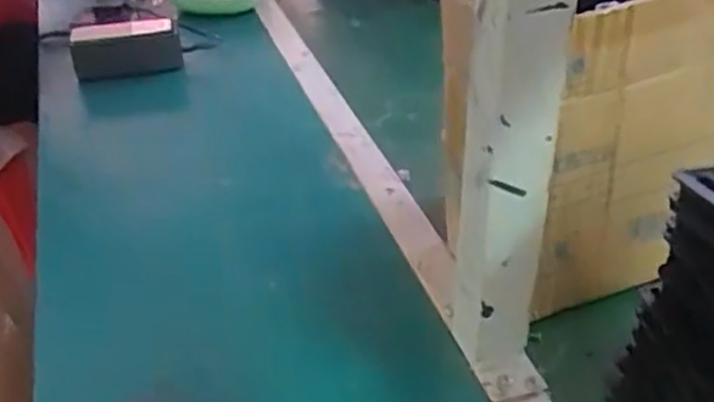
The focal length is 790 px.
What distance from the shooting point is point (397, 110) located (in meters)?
0.905

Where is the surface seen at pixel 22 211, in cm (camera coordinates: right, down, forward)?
(-56.9, 1.7, 131.8)

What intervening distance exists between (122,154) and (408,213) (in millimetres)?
315

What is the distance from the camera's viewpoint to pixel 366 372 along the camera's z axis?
558 millimetres

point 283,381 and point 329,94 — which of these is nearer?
point 283,381

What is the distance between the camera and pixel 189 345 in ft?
1.917

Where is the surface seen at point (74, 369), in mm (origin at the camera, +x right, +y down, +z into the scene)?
(-205, 123, 559)

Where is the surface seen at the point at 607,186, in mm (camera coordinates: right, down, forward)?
(175, -9, 562)

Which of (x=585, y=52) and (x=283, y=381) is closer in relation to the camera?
(x=585, y=52)

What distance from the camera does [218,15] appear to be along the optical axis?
3.454 feet

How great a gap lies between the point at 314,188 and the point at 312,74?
25.3 centimetres

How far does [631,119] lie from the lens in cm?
54.3

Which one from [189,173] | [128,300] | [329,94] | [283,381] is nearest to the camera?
[283,381]

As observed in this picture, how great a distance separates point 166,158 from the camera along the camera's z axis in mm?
782

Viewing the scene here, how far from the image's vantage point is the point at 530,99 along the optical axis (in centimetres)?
43.8

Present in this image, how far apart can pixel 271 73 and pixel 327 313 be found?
1.176 feet

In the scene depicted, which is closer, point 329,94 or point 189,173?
point 189,173

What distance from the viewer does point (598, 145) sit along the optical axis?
54.2 cm

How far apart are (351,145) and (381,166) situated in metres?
0.071

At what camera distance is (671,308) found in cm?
45.3

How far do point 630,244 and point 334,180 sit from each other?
0.889 feet

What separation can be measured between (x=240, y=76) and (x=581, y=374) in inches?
19.43

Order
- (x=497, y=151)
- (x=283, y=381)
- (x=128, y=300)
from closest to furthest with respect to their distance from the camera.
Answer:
(x=497, y=151)
(x=283, y=381)
(x=128, y=300)
